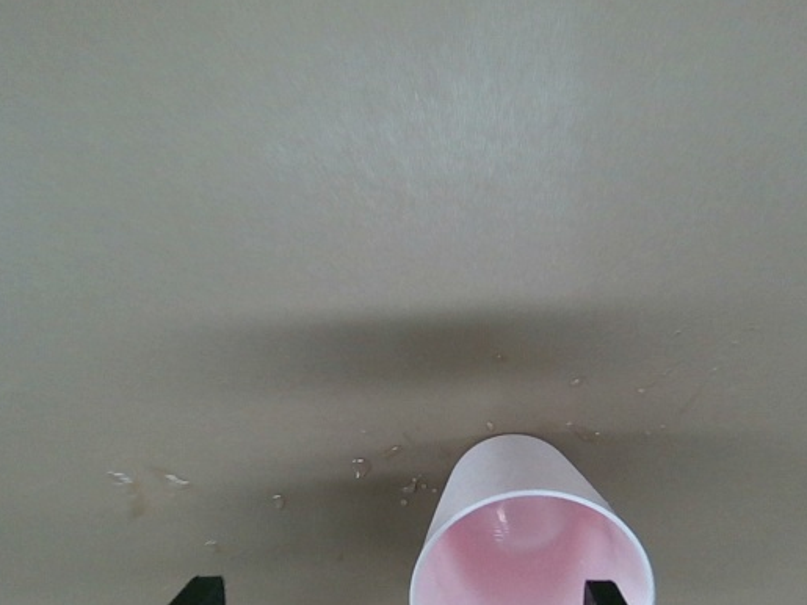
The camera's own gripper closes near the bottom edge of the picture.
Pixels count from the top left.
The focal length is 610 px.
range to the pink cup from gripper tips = 117 millimeters
